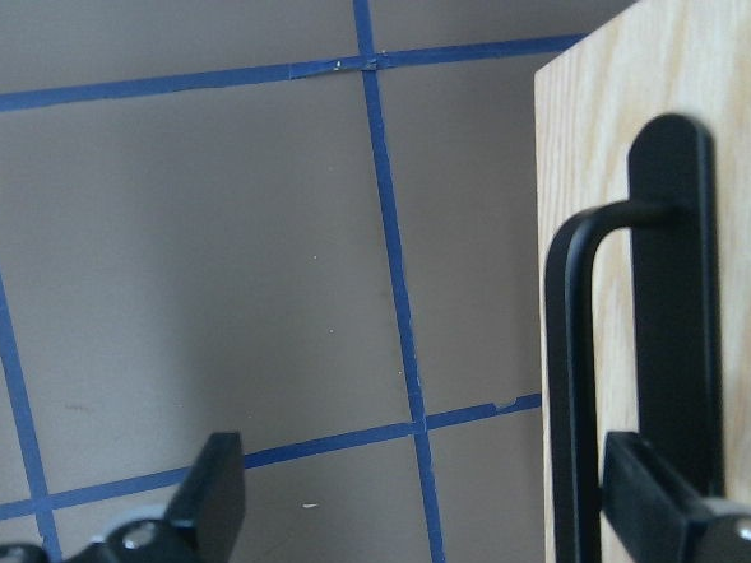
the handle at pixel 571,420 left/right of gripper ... right
